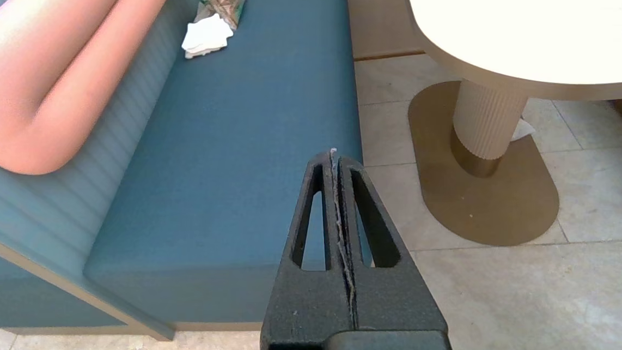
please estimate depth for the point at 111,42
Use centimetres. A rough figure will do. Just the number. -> 72
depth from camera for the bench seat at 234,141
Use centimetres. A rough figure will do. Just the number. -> 80
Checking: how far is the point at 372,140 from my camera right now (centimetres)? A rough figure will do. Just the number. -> 131
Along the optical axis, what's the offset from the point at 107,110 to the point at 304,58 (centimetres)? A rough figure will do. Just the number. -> 17
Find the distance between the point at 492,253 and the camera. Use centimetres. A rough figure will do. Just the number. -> 100
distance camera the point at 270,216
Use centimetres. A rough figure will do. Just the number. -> 67
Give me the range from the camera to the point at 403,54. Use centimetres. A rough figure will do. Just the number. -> 161
